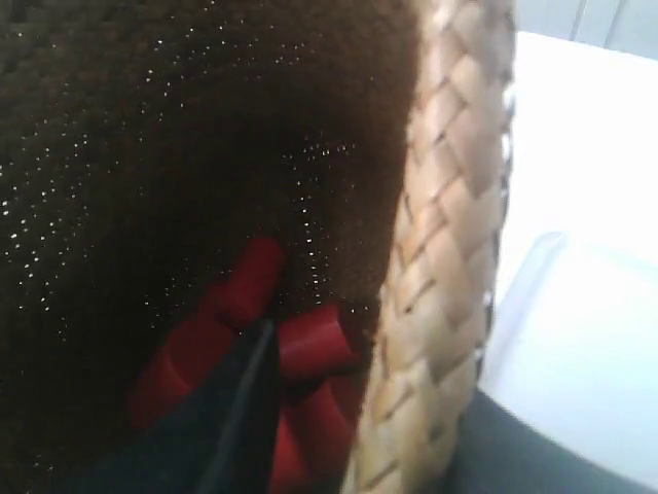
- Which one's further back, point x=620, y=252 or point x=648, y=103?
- Point x=648, y=103 is deeper.
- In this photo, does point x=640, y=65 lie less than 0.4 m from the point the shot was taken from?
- No
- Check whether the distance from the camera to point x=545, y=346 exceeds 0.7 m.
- No
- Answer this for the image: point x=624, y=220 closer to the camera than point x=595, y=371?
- No
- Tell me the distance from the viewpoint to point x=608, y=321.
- Estimated at 0.398 m.
